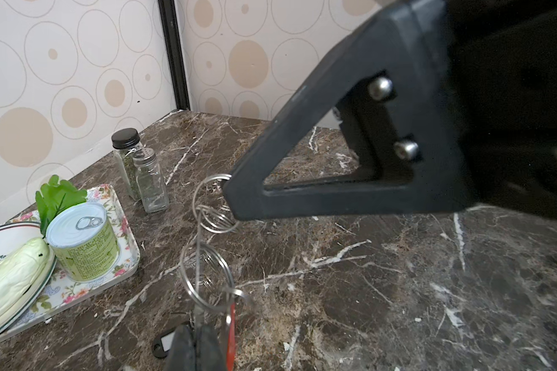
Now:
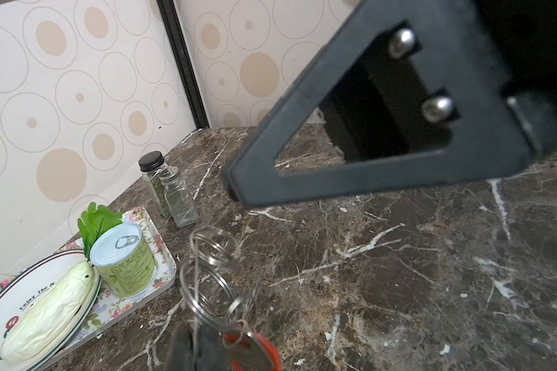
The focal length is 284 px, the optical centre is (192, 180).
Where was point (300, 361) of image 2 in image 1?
[257, 370]
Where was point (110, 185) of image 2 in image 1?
[77, 155]
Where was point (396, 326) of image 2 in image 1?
[352, 343]
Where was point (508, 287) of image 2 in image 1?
[458, 316]
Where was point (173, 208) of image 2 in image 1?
[143, 191]
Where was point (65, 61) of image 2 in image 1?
[40, 9]
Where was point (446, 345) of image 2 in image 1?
[397, 367]
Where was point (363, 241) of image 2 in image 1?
[330, 252]
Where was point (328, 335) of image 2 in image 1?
[287, 345]
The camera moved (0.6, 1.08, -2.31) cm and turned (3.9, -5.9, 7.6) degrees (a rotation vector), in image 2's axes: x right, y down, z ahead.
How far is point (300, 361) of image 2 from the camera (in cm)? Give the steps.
Match in image 1: (257, 370)
Lens distortion: small, but non-square pixels can throw off triangulation
Depth ≈ 25.6 cm
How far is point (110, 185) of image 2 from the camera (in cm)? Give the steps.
Match in image 1: (77, 155)
Lens distortion: small
Without the rotation = (77, 155) rotated by (-3.9, 5.9, -7.6) degrees = (109, 188)
Parallax in y = 188 - 185 = 3 px, too small to triangulate
Depth ≈ 67.9 cm
